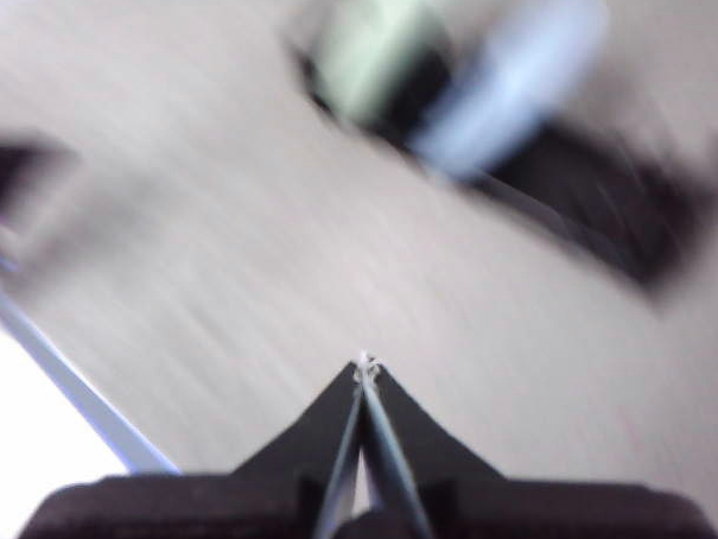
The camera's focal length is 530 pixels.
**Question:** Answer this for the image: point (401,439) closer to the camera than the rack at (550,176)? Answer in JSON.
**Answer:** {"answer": true}

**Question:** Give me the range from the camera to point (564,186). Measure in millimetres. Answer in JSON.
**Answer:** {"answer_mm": 516}

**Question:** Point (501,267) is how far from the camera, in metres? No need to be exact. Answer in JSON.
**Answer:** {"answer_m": 0.49}

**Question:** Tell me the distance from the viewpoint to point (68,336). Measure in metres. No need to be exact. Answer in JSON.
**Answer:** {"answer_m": 0.51}

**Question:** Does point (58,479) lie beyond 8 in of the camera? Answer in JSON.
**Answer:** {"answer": true}

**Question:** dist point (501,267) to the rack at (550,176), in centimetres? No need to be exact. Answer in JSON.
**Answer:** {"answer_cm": 11}

